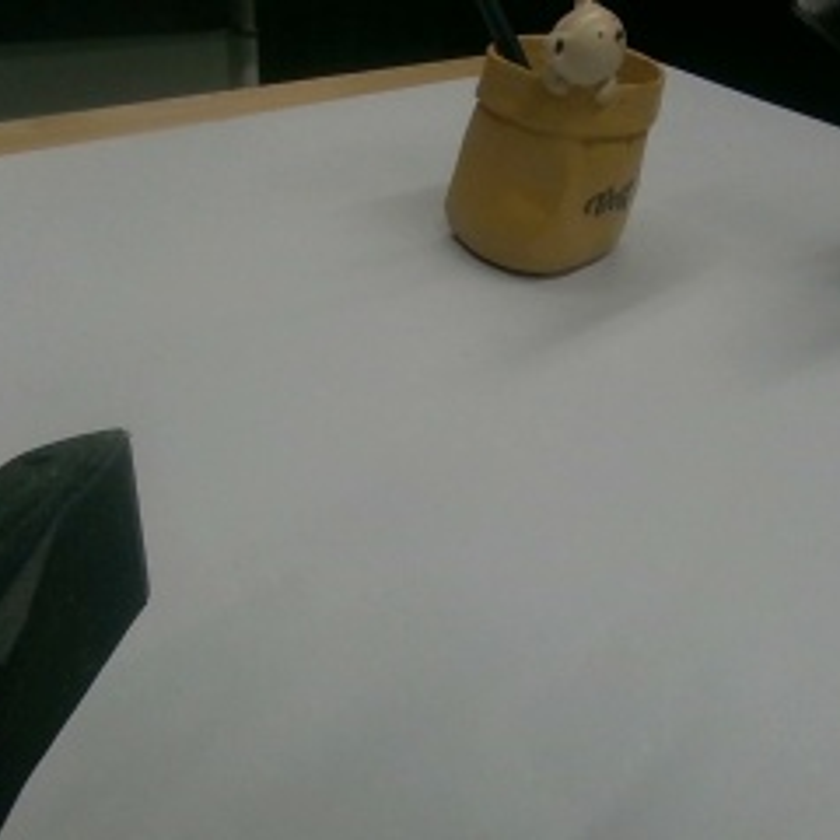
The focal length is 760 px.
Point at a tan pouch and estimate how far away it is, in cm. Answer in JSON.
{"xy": [544, 187], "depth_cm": 29.8}
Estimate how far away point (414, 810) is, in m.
0.15
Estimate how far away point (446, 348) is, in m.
0.28
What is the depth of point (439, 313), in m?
0.29
